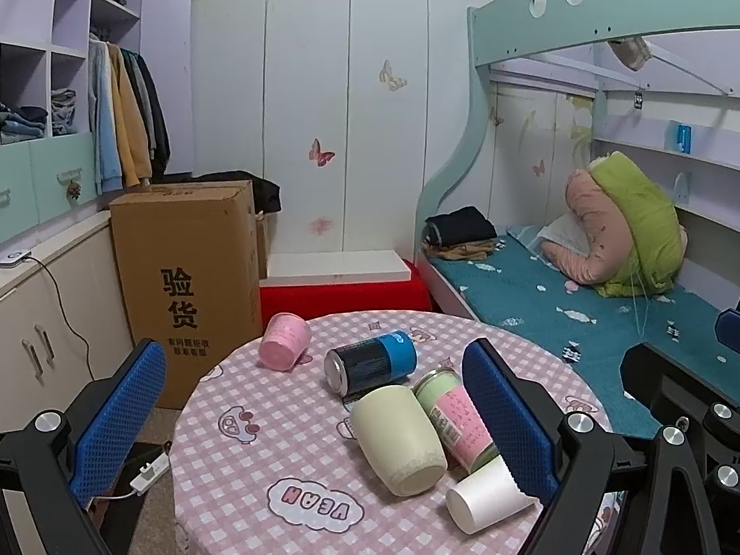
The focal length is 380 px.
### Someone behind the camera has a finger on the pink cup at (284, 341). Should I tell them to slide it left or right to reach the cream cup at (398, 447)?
right

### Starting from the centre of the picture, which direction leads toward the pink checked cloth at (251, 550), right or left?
left

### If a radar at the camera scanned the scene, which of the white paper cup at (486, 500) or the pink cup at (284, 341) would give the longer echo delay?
the pink cup

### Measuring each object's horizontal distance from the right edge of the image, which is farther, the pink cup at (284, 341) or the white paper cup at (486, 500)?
the pink cup

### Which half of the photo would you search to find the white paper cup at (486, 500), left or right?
right

